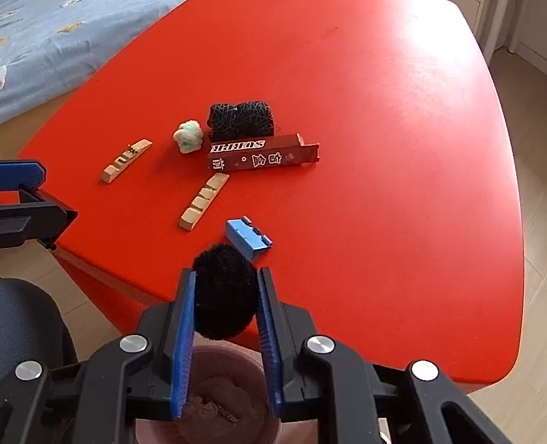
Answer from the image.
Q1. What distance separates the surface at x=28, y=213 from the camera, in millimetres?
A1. 126 mm.

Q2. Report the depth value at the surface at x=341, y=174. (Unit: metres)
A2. 0.288 m.

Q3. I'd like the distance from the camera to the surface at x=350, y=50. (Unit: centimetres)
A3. 40.7 cm.

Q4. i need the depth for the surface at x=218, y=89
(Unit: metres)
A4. 0.357 m.

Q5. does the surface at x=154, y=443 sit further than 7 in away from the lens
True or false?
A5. True.

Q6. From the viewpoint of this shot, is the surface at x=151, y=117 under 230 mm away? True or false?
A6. False.

